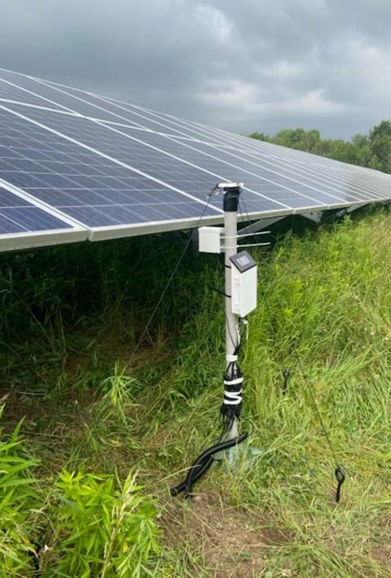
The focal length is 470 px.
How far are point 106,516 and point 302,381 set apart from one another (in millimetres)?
2543

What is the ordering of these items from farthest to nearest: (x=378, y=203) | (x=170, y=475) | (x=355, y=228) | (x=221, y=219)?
(x=378, y=203), (x=355, y=228), (x=221, y=219), (x=170, y=475)

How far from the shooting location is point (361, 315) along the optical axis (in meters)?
5.15

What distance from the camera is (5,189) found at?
109 inches

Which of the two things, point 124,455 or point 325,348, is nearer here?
point 124,455

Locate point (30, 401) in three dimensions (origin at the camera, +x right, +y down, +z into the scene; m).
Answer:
(-1.33, 0.91, 3.81)

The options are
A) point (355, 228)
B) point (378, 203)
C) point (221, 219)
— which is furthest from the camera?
point (378, 203)

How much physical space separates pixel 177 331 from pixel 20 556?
9.22 ft

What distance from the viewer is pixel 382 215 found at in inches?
465

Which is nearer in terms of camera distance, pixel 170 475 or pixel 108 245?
pixel 170 475

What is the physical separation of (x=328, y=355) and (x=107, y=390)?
2227mm

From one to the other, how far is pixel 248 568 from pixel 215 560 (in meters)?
0.18

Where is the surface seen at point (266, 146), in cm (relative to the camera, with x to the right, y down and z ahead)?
(224, -448, 1486)

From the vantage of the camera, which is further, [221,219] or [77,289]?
[77,289]

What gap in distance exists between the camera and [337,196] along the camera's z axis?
27.2 ft

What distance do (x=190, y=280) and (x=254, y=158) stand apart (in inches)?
200

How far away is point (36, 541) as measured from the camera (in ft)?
7.52

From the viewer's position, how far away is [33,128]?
454 centimetres

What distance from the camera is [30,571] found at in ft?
7.11

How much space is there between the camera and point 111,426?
3.49 meters

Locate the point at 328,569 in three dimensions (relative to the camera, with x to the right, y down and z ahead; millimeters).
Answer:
(712, 1503, 2525)

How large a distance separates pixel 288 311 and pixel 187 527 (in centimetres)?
234

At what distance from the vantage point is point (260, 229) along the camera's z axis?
6.28 meters
